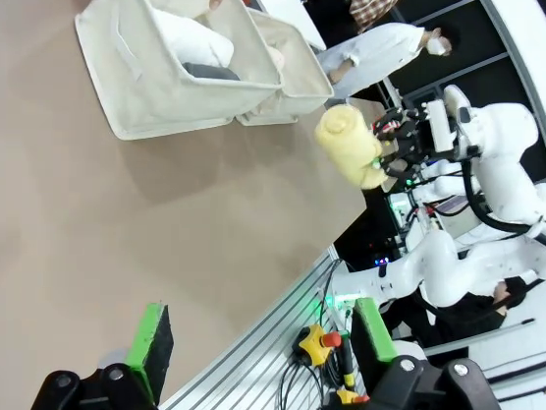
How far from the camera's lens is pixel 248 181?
64.8 cm

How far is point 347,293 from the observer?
1032mm

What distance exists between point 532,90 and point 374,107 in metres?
2.088

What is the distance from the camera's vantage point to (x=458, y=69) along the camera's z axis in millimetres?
3322

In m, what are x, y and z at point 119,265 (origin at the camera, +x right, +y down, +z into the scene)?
(-0.173, 0.068, 0.371)

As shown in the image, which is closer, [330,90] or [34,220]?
[34,220]

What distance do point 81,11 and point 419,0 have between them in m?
3.953

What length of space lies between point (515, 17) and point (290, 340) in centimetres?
384.7

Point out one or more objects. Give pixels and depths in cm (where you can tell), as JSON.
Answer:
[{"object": "red button", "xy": [334, 339], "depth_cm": 81.6}, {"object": "dark grey towel", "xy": [210, 71]}]

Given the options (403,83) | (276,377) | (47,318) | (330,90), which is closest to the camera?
(47,318)

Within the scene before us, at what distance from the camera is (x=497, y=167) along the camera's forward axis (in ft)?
1.789

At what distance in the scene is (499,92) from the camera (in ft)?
10.394

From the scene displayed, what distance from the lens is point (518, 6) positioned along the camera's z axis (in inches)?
103.52

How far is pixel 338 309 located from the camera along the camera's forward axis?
3.358ft

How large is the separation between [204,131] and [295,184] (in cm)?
27.4

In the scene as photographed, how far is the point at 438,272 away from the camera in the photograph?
0.860m

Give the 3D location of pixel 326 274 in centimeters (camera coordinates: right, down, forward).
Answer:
(16.9, 21.8, 109.6)

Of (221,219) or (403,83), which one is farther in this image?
(403,83)
